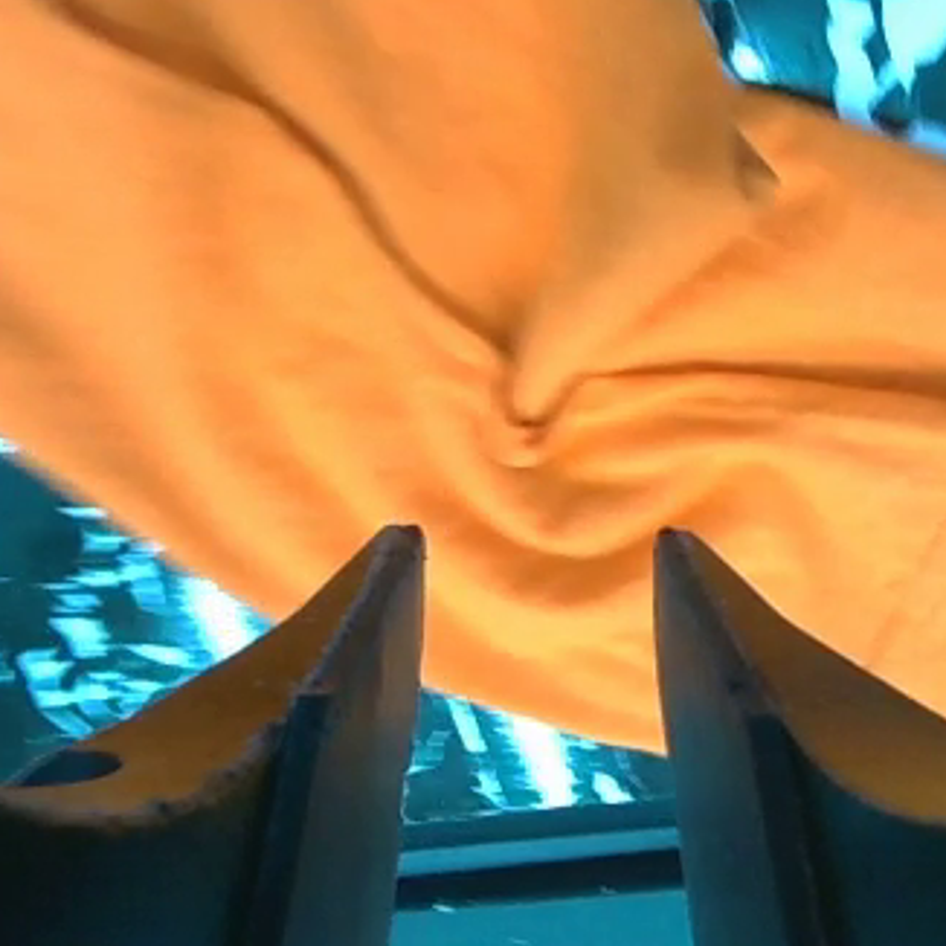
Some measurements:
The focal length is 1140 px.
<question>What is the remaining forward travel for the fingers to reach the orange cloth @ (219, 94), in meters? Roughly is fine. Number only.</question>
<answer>0.08</answer>
